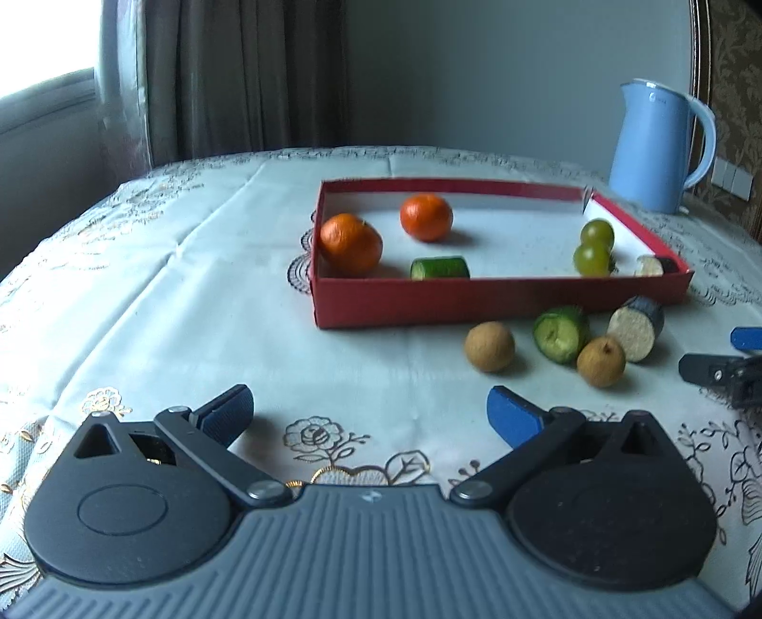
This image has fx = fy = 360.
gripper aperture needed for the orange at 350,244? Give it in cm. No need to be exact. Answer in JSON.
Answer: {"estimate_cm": 5}
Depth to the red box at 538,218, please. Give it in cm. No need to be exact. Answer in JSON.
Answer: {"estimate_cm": 35}
